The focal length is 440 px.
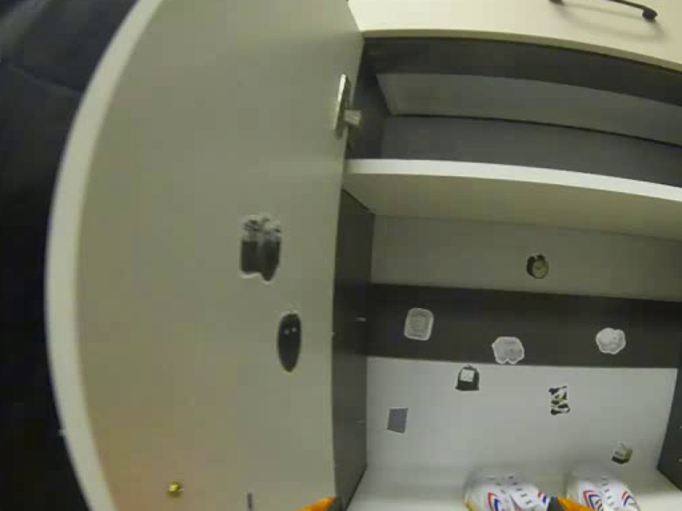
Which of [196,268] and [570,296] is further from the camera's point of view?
[570,296]

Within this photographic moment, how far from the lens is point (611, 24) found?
0.955 ft

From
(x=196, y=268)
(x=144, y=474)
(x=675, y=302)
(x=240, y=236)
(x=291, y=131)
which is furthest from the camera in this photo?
(x=675, y=302)

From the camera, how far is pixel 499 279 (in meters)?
0.572

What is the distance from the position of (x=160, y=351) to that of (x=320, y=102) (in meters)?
0.215

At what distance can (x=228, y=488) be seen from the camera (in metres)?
0.159

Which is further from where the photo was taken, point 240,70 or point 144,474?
point 240,70

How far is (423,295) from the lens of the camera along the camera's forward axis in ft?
1.963

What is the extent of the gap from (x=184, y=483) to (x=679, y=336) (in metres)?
0.666

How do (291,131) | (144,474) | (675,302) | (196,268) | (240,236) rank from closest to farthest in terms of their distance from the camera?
(144,474) < (196,268) < (240,236) < (291,131) < (675,302)

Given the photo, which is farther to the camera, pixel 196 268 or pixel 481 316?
pixel 481 316

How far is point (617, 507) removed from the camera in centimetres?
32.8

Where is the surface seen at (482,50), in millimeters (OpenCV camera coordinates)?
(118, -230, 352)

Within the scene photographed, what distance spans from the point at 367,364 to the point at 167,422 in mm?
505

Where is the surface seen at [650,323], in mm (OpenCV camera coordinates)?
(450, 103, 498)

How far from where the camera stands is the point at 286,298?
241mm

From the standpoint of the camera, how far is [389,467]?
0.584 metres

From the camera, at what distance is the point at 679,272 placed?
49.1 centimetres

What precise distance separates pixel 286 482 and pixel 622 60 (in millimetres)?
477

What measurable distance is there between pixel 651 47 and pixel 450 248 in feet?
1.334

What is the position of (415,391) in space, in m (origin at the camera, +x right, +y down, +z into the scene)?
(0.104, 0.226, 0.586)

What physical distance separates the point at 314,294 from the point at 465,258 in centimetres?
35.7

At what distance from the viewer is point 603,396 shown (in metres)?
0.507
